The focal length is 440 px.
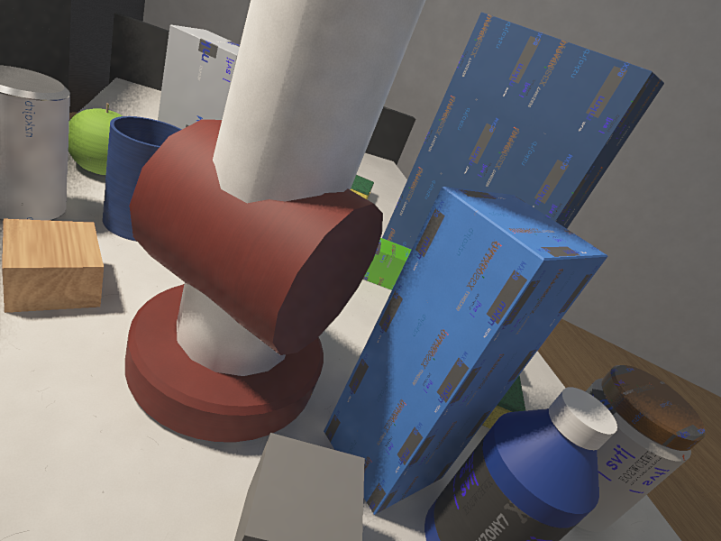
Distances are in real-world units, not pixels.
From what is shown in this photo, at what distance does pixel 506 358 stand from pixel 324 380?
0.578 feet

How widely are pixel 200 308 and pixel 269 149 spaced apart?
0.114m

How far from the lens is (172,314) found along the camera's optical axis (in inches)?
12.70

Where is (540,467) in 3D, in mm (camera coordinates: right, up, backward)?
(93, -101, -226)

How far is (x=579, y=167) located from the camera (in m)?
0.451

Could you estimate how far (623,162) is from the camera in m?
2.436

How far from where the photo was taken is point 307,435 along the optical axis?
32.0 cm

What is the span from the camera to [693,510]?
177.9 cm

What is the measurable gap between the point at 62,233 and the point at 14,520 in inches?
8.28

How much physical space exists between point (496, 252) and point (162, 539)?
0.750ft

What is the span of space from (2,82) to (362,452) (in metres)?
0.390

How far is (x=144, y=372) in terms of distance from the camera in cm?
27.5

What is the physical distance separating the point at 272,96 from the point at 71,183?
38.8 cm

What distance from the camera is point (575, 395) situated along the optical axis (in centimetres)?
23.5

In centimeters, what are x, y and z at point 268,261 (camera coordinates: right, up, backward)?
(-4.7, 0.4, -22.4)

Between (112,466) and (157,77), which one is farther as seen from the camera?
(157,77)

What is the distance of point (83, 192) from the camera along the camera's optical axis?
0.476 meters

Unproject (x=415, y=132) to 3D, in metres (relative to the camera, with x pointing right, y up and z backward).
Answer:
(0.344, 0.859, -2.718)

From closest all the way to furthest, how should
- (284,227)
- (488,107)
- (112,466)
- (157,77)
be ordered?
(284,227), (112,466), (488,107), (157,77)

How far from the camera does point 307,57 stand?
0.661ft

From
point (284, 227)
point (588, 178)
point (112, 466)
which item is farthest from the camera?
point (588, 178)

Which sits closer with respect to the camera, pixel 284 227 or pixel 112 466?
pixel 284 227
